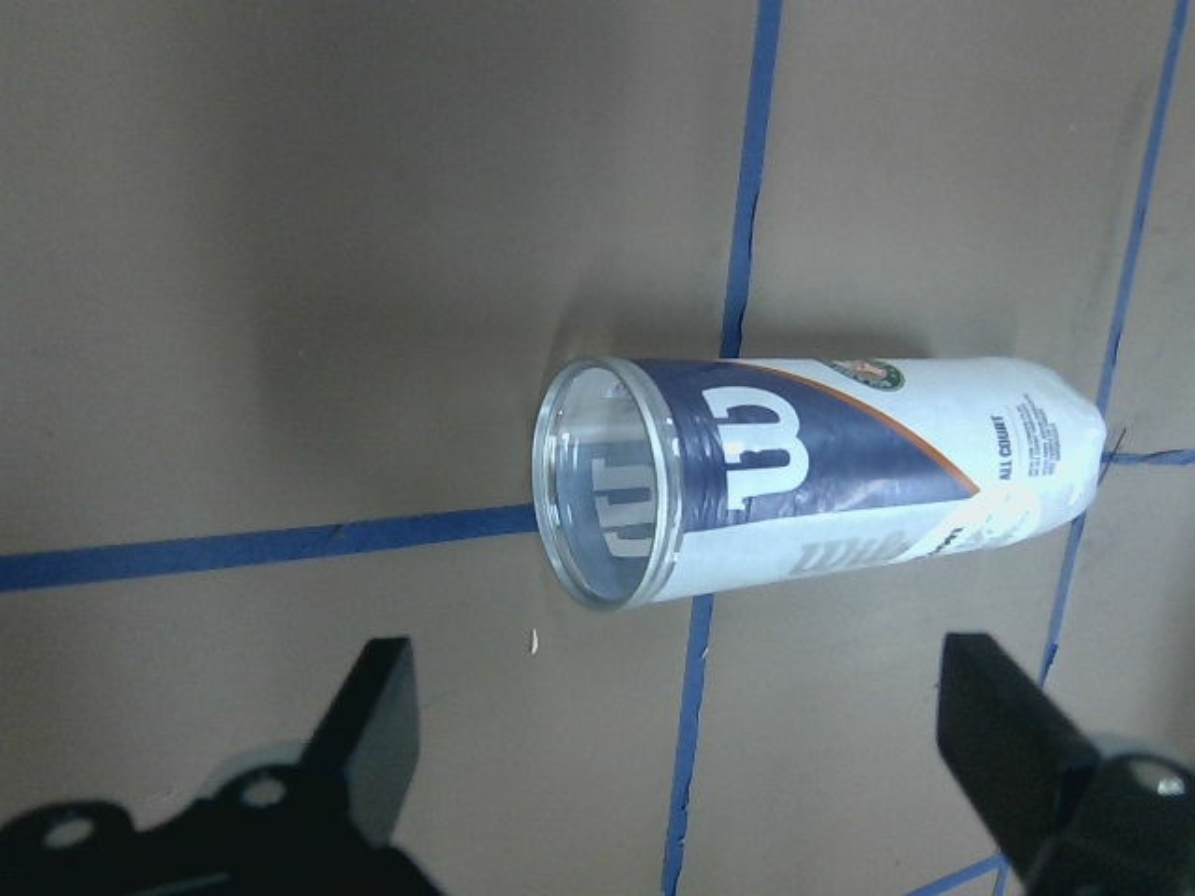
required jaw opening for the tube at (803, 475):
6.5 centimeters
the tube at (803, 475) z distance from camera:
24.8 centimeters
